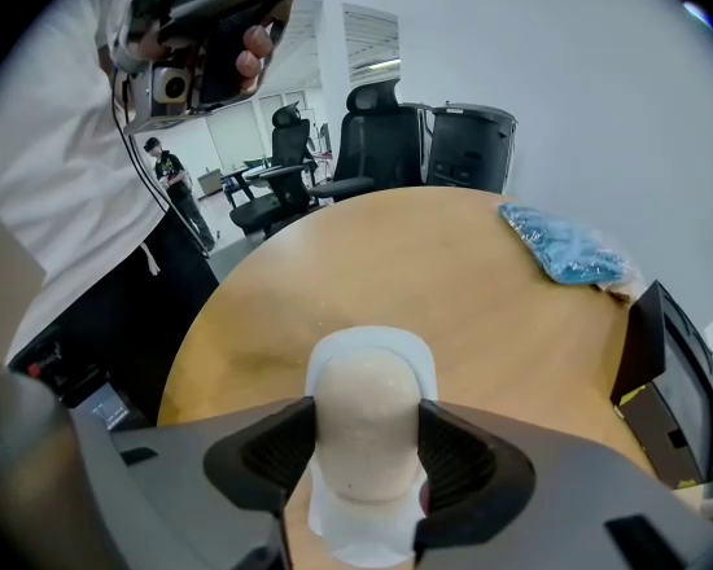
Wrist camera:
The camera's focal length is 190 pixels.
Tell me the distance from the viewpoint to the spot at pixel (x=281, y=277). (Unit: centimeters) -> Around 28.9 cm
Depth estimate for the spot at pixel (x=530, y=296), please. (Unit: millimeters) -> Around 218 mm
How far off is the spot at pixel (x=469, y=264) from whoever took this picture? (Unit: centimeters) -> Around 27.2 cm
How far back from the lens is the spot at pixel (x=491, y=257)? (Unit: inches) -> Around 11.1 in
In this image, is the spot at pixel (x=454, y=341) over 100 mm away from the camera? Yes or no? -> Yes
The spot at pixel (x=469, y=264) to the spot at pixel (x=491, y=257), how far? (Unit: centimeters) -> Around 5.4 cm
